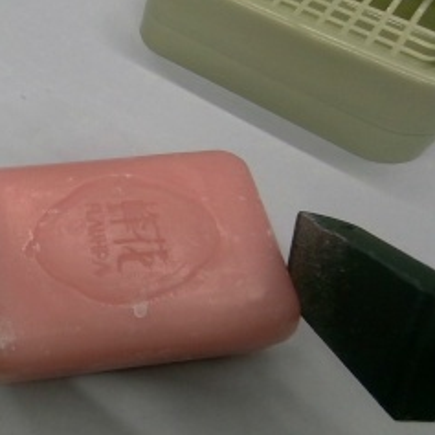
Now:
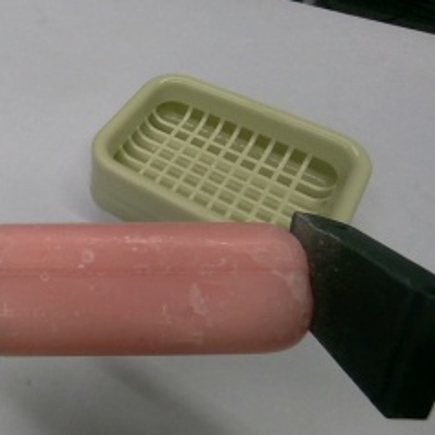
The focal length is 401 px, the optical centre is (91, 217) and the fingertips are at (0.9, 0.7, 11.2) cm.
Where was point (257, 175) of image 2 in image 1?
[368, 7]
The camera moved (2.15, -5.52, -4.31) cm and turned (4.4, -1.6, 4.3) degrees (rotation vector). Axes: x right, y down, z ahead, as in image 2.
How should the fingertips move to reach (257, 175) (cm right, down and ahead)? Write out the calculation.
Same point in image 1: (368, 7)
Lens distortion: small
Without the rotation = (368, 7) rotated by (-4.4, 1.6, -4.3) degrees = (359, 21)
Disparity in y = 21 − 175 = -154 px
Pixels from centre = 21 − 217 = -196 px
Depth = (focal length × move down − pixels from centre × move ahead) / disparity = (401 × (-5.52) − (-196) × (-4.31)) / (-154) = (-2213.52 − 844.76) / (-154) = -3058.28 / (-154) = 19.9 cm
Right of the camera = (x − centre x) × depth / focal length = (257 − 91) × 19.9 / 401 = 8.2 cm
Down from the camera = (y − centre y) × depth / focal length = (175 − 217) × 19.9 / 401 = -2.1 cm
Offset = (right, down, depth) − fingertips = (8.2, -2.1, 19.9) − (0.9, 0.7, 11.2) = (7.3, -2.8, 8.7) cm
Between the fingers? no
